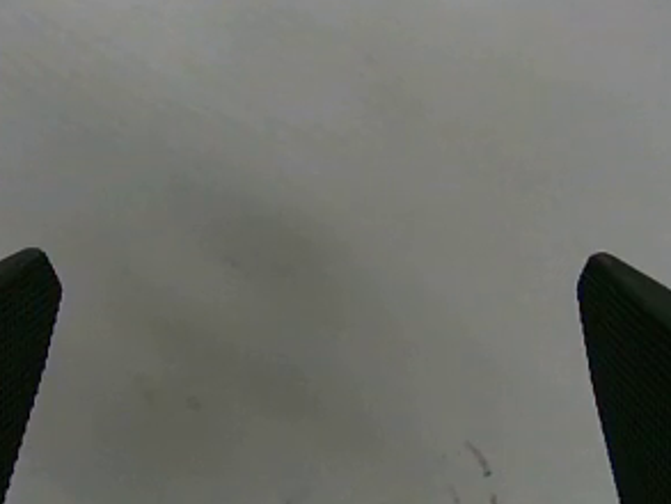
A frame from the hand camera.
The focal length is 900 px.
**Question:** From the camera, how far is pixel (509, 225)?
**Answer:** 30.0 centimetres

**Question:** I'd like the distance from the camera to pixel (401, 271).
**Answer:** 30.3 centimetres

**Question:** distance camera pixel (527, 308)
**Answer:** 31.0 centimetres

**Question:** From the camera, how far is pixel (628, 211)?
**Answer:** 30.1 centimetres

